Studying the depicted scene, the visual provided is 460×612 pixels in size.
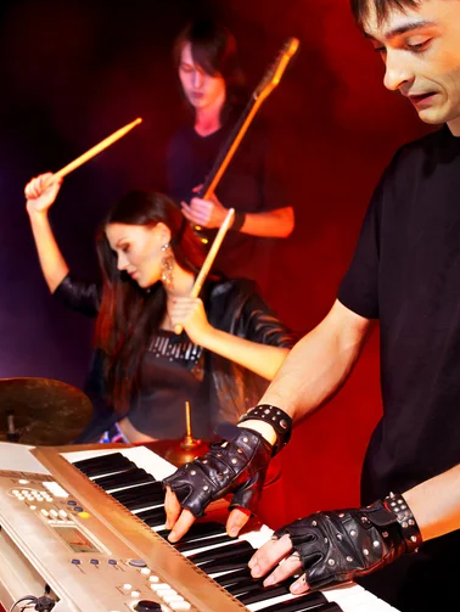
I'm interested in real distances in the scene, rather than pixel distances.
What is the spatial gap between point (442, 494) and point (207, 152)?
8.19ft

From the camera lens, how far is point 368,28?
4.83 feet

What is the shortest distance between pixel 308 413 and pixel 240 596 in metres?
0.55

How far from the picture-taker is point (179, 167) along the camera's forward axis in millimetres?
3811

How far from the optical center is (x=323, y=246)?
3233 mm

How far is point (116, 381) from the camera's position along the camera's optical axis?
3.61 metres

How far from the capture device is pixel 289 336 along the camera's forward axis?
3093 mm

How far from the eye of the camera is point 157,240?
3.42 m

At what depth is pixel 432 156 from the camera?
5.42ft

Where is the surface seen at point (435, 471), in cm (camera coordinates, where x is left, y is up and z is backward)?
(-39, -32, -158)

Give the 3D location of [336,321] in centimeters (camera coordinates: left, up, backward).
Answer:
(-23, -3, -180)

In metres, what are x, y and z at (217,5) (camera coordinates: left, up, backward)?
(0.05, 1.29, -3.53)

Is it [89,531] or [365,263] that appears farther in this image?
[365,263]

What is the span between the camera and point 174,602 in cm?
116

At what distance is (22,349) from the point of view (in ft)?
15.1

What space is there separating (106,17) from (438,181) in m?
2.99

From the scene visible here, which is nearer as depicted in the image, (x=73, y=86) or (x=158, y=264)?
(x=158, y=264)

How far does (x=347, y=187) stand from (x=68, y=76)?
6.35 ft

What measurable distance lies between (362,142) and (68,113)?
192cm

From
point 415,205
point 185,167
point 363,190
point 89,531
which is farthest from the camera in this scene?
point 185,167

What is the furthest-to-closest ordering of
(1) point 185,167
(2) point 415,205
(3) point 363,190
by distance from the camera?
(1) point 185,167 → (3) point 363,190 → (2) point 415,205

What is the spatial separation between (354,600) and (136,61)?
331 cm

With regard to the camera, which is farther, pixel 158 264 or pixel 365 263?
pixel 158 264
